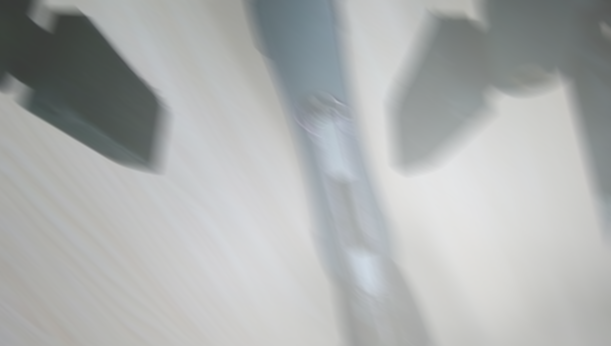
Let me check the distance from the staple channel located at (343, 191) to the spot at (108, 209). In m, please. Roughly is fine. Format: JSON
{"result_m": 0.17}
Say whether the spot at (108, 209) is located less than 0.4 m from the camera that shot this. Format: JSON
{"result": true}
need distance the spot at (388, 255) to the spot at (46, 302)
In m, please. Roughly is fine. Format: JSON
{"result_m": 0.26}
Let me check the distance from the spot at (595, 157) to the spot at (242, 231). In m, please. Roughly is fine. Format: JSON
{"result_m": 0.28}
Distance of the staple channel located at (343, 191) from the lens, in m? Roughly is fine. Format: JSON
{"result_m": 0.18}
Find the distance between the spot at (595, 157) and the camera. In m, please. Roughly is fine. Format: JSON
{"result_m": 0.25}
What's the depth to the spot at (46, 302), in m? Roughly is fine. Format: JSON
{"result_m": 0.24}
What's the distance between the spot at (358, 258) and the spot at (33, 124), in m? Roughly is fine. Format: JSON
{"result_m": 0.23}
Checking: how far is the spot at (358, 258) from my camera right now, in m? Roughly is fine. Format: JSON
{"result_m": 0.19}
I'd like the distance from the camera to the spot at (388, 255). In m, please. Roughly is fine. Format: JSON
{"result_m": 0.22}
